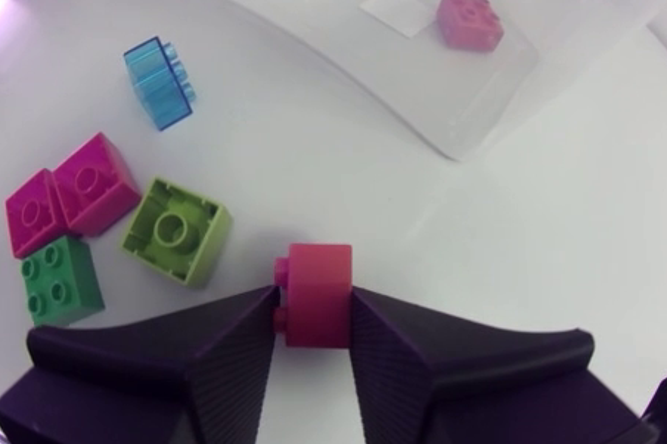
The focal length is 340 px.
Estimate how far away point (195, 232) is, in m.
0.118
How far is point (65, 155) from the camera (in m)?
0.144
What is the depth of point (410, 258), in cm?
13.3
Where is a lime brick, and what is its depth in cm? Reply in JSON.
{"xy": [174, 232], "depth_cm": 11.8}
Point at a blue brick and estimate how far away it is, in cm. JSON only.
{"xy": [163, 77], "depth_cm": 12.5}
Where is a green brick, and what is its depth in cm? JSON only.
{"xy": [55, 276], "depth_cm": 10.6}
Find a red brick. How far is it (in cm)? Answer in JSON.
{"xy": [318, 292], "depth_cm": 9.9}
